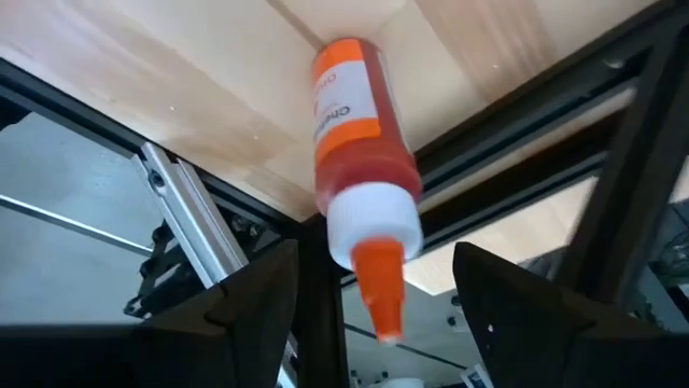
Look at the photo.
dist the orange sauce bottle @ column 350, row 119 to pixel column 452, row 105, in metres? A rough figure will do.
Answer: 0.10
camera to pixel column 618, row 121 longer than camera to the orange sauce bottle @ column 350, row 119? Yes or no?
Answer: yes
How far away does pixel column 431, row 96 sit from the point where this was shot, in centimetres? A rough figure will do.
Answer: 18
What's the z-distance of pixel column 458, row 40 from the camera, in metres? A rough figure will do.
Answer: 0.16
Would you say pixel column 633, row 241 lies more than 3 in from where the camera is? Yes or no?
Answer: yes
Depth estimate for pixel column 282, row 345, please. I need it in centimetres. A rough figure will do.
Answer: 9
